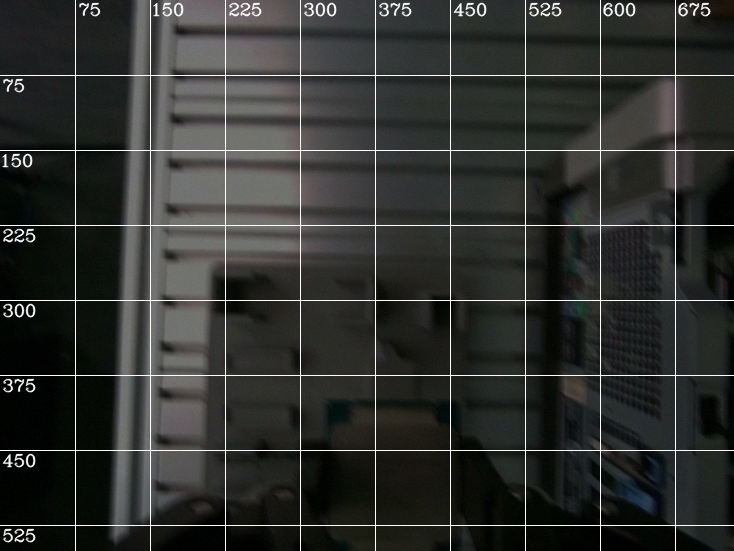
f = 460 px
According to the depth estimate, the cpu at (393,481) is 0.148m from the camera.
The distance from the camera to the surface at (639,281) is 0.269m.
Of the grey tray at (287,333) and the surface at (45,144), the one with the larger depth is the surface at (45,144).
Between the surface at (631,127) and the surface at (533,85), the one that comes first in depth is the surface at (631,127).
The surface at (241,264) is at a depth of 0.385m.
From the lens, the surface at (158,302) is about 0.393m away.
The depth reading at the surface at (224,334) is 0.385m.
